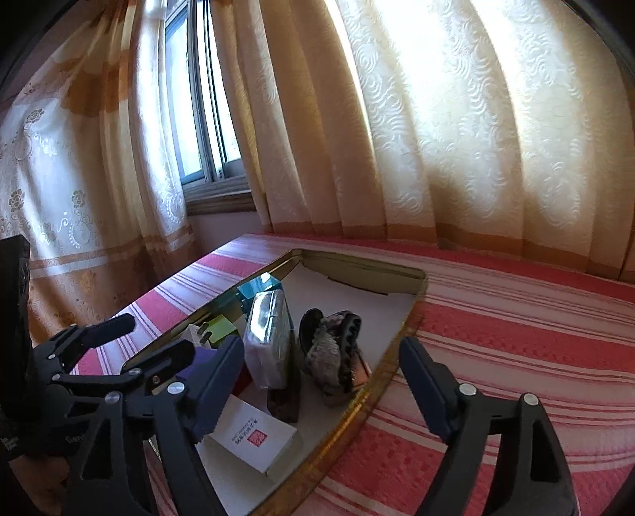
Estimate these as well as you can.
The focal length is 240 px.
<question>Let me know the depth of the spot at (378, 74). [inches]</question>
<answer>roughly 10.4 inches</answer>
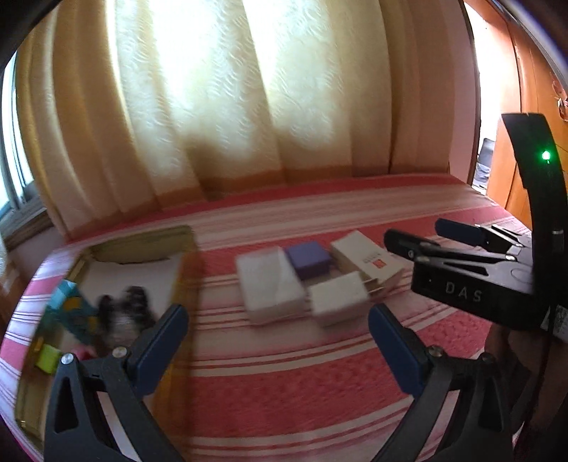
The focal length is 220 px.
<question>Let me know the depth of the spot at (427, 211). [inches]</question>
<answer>roughly 12.3 inches</answer>
